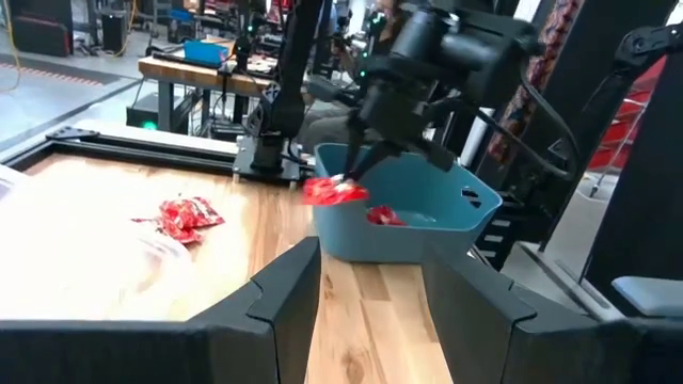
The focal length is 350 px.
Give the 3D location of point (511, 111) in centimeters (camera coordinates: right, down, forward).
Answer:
(130.9, -65.2, 267.9)

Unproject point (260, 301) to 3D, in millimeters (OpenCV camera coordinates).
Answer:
(-16, 20, 66)

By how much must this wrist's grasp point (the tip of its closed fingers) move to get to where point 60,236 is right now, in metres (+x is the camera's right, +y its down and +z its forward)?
(-0.218, 0.011, 0.142)

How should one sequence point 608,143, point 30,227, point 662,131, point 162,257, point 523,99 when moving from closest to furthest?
1. point 162,257
2. point 30,227
3. point 662,131
4. point 523,99
5. point 608,143

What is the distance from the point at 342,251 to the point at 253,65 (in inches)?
62.59

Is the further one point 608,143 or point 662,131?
point 608,143

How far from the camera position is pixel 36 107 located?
2.887 metres

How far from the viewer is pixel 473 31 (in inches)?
12.50

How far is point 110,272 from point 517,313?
0.273m

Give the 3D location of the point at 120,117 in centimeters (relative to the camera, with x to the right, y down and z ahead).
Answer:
(-199.8, -69.1, 306.3)

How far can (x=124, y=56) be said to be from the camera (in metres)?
5.057

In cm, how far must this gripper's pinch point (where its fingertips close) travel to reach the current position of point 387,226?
34.6

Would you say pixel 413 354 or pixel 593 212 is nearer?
pixel 413 354

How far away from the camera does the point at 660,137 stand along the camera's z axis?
5.691ft

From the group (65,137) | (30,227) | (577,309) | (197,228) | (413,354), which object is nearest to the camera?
(30,227)

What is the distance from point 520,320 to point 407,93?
1.041ft

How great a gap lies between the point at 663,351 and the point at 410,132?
0.322 metres

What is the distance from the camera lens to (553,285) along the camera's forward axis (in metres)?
2.249

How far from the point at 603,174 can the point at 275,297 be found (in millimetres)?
4529

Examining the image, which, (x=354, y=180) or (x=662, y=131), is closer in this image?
(x=354, y=180)

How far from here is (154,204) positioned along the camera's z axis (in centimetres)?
52.8

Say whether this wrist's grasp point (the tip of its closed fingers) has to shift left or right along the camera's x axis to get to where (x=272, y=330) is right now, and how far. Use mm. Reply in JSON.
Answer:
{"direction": "left", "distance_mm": 22}

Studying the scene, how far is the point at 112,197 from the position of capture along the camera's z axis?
51.8cm

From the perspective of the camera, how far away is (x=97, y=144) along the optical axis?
2.086ft

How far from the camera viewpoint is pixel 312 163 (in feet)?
2.541

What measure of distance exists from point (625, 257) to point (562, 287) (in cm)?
42.6

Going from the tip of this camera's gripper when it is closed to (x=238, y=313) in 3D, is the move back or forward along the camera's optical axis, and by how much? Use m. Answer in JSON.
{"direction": "back", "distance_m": 0.049}
